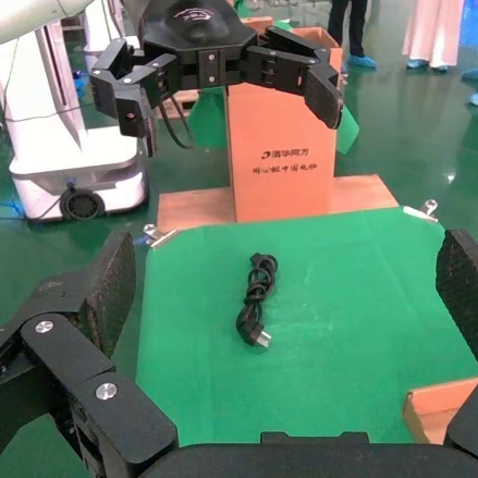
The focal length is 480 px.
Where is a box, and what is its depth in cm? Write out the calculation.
Location: (283, 143)
Edges: (230, 153), (334, 148)
Span in the image = √((334 - 230)² + (153 - 148)²) = 104 px
Real span ≈ 40.7 cm
Depth = focal length × real span / span in the image = 480 × 40.7 / 104 = 187.8 cm
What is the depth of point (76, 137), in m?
2.20
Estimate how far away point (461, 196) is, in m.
2.44
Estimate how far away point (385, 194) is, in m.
2.38
